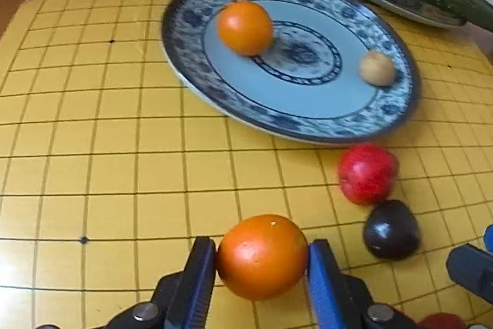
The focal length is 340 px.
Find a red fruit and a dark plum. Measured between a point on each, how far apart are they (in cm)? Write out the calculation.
Red fruit: at (368, 172), depth ≈ 14.7 cm
Dark plum: at (392, 230), depth ≈ 13.9 cm
Difference across the image ≈ 2.7 cm
Depth difference = 14.7 − 13.9 = 0.8 cm
Straight-line distance = √(difference across the image² + depth difference²) = √(2.7² + 0.8²) = 2.8 cm
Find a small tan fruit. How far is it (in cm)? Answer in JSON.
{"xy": [376, 67], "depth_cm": 20.1}
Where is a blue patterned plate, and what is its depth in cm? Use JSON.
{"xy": [328, 120], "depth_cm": 18.7}
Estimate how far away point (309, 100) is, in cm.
19.4
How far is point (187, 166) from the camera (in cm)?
16.1
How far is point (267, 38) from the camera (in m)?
0.191
